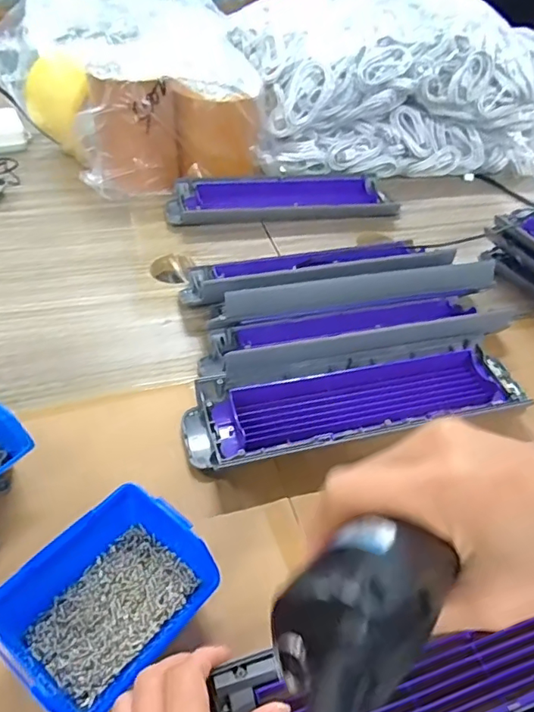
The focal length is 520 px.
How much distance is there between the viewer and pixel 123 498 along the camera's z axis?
0.33m

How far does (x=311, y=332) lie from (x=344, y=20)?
497mm

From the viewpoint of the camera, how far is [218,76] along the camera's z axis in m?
0.64

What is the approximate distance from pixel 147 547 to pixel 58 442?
120mm

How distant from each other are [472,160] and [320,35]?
0.945ft

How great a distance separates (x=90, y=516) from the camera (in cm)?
31.6

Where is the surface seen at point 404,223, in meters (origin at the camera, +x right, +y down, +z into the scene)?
(0.182, -0.174, 0.693)

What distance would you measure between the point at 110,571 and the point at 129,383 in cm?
17.9

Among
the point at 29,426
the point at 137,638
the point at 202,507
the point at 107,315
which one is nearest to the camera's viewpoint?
the point at 137,638

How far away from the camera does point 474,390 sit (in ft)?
1.49

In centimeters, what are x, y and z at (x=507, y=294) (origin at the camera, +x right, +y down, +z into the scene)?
(27.2, -7.0, 59.1)

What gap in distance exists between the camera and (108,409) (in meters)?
0.42

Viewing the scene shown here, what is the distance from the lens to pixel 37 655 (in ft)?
0.94

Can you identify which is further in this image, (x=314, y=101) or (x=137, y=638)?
(x=314, y=101)

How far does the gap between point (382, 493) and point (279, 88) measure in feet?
2.22

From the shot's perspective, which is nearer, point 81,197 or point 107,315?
point 107,315

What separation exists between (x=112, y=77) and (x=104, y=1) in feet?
0.93

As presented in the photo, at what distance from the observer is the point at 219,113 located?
25.15 inches

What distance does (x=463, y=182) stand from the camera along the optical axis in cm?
81.0

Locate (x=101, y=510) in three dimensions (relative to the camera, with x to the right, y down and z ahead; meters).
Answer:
(-0.102, 0.095, 0.320)

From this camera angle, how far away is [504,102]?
768 millimetres

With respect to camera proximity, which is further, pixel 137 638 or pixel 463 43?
pixel 463 43

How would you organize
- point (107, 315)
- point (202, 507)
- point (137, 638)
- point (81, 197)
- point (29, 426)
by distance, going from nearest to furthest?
point (137, 638) < point (202, 507) < point (29, 426) < point (107, 315) < point (81, 197)
